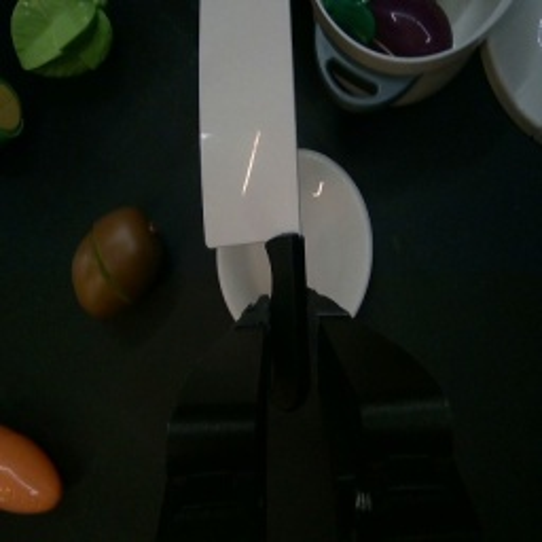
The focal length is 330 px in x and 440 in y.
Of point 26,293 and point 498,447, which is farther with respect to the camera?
point 26,293

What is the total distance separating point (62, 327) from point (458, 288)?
0.29 m

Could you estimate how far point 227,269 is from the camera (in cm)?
22.2

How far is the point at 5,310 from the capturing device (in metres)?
0.27

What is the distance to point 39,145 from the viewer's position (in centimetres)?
28.0

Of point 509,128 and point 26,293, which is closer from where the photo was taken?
point 509,128

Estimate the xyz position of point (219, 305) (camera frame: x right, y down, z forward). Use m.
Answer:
(-0.038, 0.020, 0.237)

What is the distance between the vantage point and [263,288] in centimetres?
22.7

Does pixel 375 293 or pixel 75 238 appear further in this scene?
pixel 75 238

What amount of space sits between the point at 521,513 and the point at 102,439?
10.84 inches

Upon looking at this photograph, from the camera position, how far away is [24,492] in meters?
0.23

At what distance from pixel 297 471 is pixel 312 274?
98mm

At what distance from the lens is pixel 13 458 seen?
228mm

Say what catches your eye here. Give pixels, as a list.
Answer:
- cleaver (246, 128)

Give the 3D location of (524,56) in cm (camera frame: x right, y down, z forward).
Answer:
(15.3, -9.7, 20.0)

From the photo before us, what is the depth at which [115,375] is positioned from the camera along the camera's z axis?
24.6cm

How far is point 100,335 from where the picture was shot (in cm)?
25.2

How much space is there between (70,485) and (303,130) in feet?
0.85
